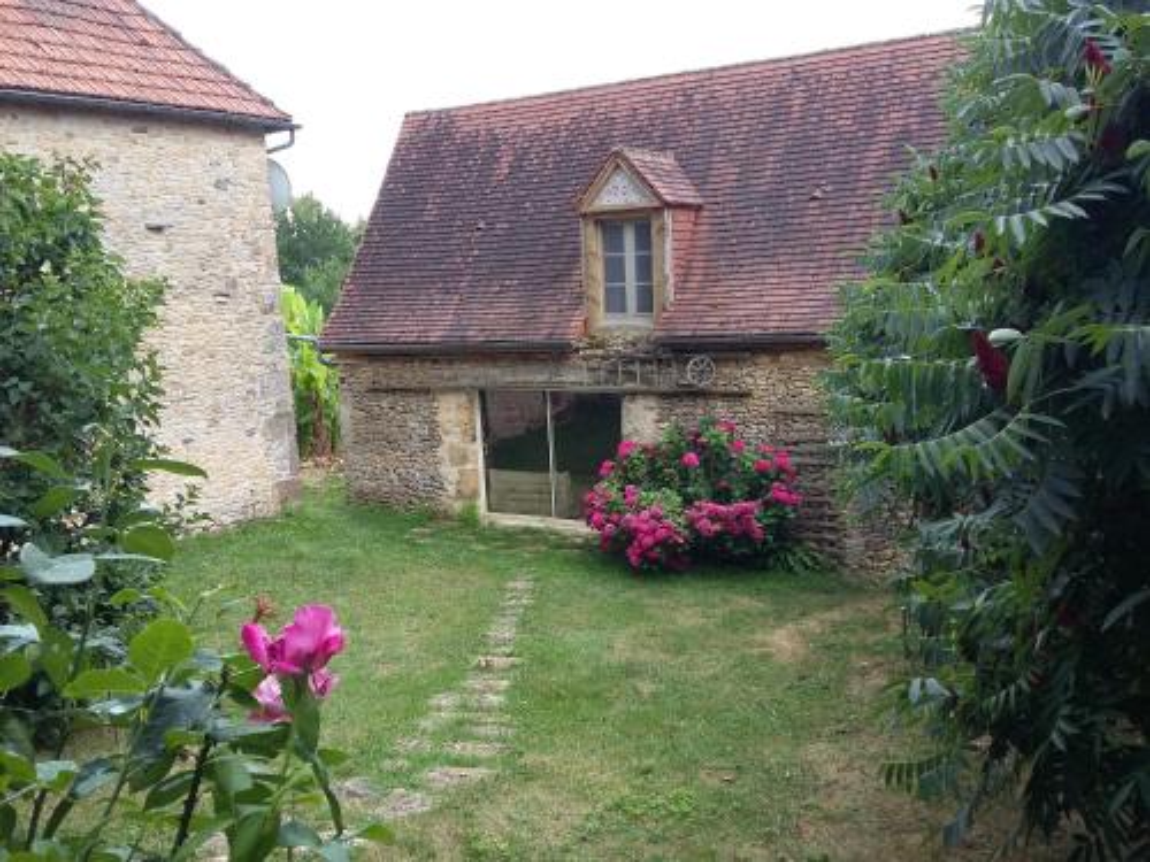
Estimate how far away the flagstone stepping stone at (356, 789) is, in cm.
610.4
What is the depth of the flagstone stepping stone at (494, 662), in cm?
865.6
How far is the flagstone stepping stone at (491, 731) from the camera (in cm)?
715.2
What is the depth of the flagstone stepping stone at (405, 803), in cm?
597.9
